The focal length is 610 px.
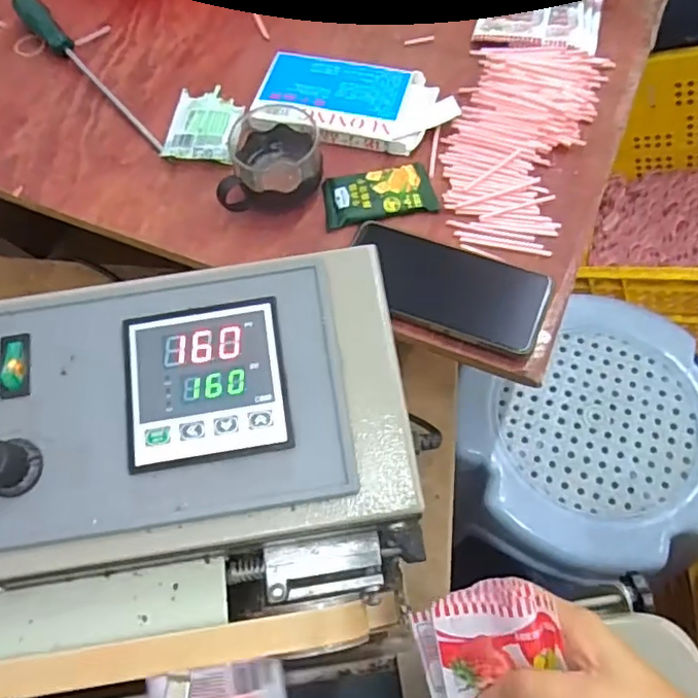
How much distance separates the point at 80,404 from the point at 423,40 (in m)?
0.53

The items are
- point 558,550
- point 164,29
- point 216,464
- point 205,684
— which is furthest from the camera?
point 164,29

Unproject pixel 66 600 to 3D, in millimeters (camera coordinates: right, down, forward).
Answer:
(-129, 115, 278)

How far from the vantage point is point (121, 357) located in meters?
0.28

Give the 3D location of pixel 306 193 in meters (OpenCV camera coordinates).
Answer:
(-0.037, -0.136, 0.531)

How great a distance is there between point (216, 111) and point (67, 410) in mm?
407

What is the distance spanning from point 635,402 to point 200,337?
0.53 m

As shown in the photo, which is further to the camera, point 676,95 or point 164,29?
point 676,95

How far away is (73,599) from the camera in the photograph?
0.910ft

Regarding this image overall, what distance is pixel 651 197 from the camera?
3.231 feet

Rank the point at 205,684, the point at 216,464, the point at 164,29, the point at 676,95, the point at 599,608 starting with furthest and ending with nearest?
the point at 676,95 > the point at 164,29 > the point at 599,608 > the point at 205,684 > the point at 216,464

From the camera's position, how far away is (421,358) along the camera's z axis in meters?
0.60

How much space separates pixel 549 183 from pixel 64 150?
0.45 metres

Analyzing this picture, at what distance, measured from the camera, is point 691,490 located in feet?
1.96

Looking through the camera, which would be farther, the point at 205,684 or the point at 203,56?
the point at 203,56

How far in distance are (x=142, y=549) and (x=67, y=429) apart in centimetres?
6.2

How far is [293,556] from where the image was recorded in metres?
0.28

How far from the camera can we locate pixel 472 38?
61.6cm

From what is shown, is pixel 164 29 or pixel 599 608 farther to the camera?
pixel 164 29

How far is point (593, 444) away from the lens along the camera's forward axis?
0.63 m

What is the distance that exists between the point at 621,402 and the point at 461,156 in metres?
0.32

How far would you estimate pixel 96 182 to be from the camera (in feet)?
1.84

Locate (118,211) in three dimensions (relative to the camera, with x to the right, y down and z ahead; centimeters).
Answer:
(-20.6, -12.3, 54.4)
